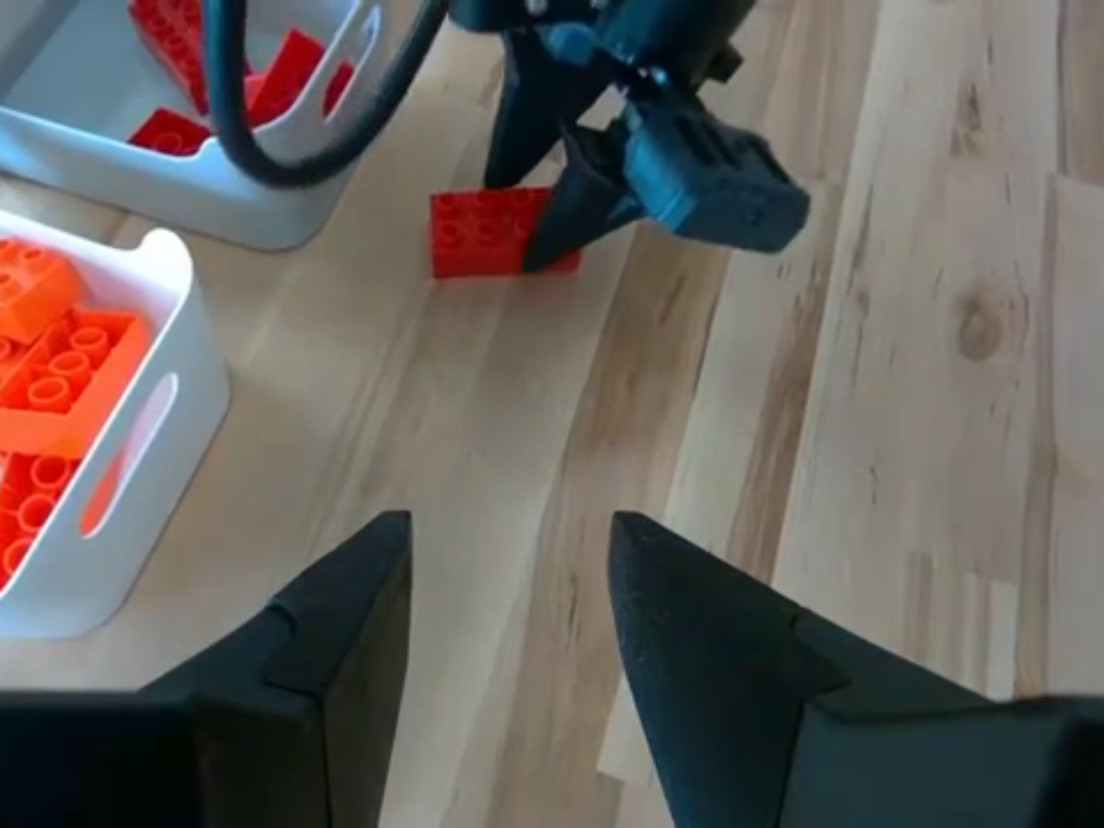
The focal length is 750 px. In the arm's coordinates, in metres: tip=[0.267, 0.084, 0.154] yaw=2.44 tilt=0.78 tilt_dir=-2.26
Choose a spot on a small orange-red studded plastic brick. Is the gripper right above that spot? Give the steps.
Small orange-red studded plastic brick: pixel (17, 288)
Going straight down, the gripper lands at: (492, 676)
Error right in the image ≈ -0.170 m
Error up in the image ≈ 0.128 m
Image right, in the arm's axes = (cos(yaw), sin(yaw)) = (cos(2.44), sin(2.44)) = (-0.764, 0.645)
Image up, in the arm's axes = (-sin(yaw), cos(yaw)) = (-0.645, -0.764)
Move = error right * image right + error up * image up = -0.170 * (-0.764, 0.645) + 0.128 * (-0.645, -0.764) = (0.047, -0.207) m
Goal = tip + move = (0.267, 0.084) + (0.047, -0.207) = (0.314, -0.123) m
Length of the move = sqrt(0.047^2 + (-0.207)^2) = 0.212 m
Lined up (within 0.02 m)? 0.212 >= 0.02, so no
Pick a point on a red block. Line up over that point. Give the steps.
Red block: pixel (481, 219)
Going straight down, the gripper lands at: (492, 676)
Error right in the image ≈ -0.001 m
Error up in the image ≈ 0.181 m
Image right, in the arm's axes = (cos(yaw), sin(yaw)) = (cos(2.44), sin(2.44)) = (-0.764, 0.645)
Image up, in the arm's axes = (-sin(yaw), cos(yaw)) = (-0.645, -0.764)
Move = error right * image right + error up * image up = -0.001 * (-0.764, 0.645) + 0.181 * (-0.645, -0.764) = (-0.116, -0.139) m
Goal = tip + move = (0.267, 0.084) + (-0.116, -0.139) = (0.151, -0.055) m
Length of the move = sqrt((-0.116)^2 + (-0.139)^2) = 0.181 m
Lined up to begin with (within 0.02 m)? 0.181 >= 0.02, so no
